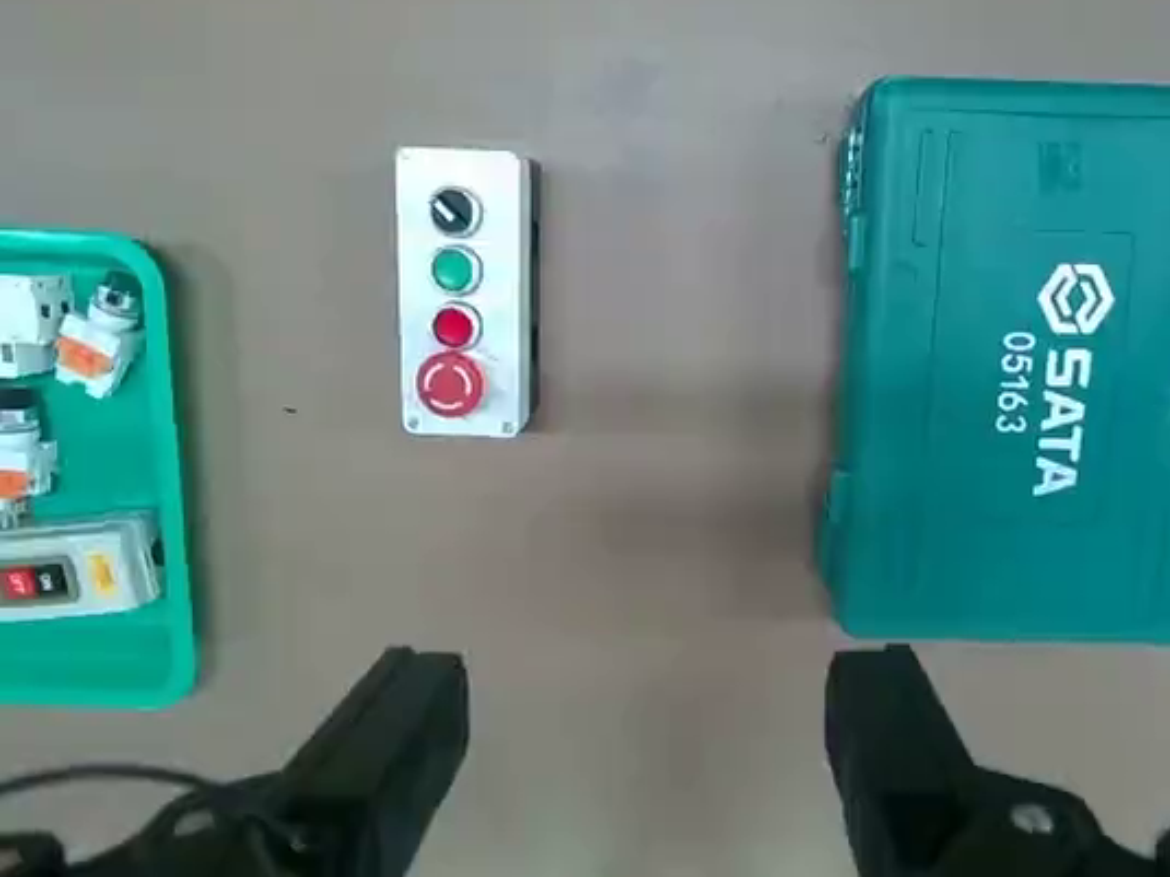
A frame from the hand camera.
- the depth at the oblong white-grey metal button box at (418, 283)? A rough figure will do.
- 50 centimetres.
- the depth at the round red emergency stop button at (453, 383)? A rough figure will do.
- 49 centimetres.
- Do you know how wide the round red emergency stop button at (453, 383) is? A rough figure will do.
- 4 centimetres.
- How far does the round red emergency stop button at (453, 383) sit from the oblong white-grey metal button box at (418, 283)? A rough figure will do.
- 6 centimetres.
